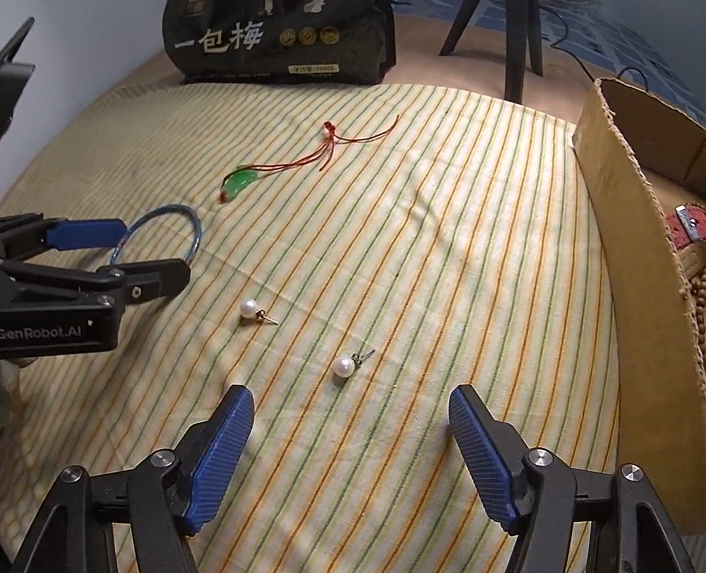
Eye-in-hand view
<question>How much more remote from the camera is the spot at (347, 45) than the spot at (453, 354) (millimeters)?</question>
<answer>approx. 93 mm</answer>
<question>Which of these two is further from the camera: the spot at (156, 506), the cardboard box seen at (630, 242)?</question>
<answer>the cardboard box seen at (630, 242)</answer>
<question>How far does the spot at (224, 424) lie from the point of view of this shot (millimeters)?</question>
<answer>approx. 88 mm</answer>
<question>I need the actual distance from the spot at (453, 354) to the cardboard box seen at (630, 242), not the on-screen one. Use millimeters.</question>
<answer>approx. 100 mm</answer>
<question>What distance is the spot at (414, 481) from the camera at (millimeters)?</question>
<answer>approx. 111 mm</answer>
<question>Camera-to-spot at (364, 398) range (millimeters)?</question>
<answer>approx. 129 mm</answer>
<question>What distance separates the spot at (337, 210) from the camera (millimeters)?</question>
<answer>approx. 179 mm</answer>
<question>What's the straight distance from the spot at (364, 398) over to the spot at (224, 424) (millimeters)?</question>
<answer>approx. 58 mm</answer>
